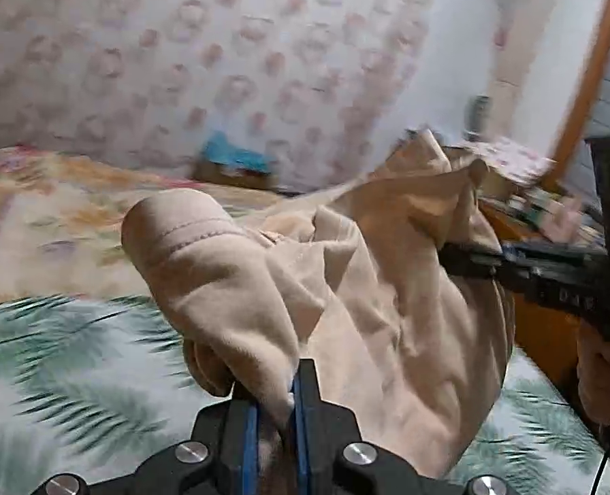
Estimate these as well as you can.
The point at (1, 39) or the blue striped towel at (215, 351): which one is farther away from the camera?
I can't see the blue striped towel here.
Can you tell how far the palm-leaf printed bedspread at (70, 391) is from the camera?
Approx. 0.27 metres.
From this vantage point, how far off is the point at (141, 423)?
Approx. 0.27 metres.
